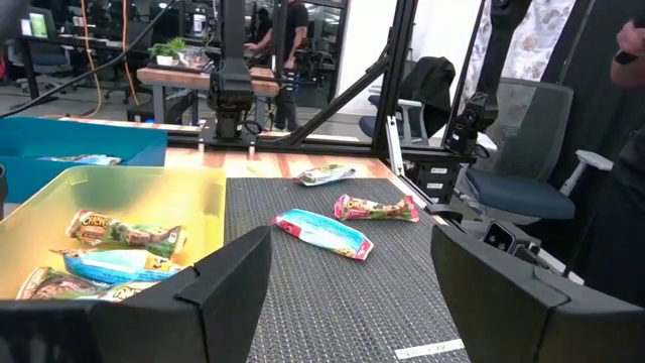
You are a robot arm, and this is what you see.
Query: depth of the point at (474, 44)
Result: Depth: 272 centimetres.
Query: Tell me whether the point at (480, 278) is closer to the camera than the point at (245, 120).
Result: yes
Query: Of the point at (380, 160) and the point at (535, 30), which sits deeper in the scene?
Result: That's the point at (535, 30).
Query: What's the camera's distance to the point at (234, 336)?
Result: 7 centimetres or so.
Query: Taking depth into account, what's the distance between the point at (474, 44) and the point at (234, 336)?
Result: About 318 centimetres, straight-line.
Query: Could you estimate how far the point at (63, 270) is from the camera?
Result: About 32 centimetres from the camera.
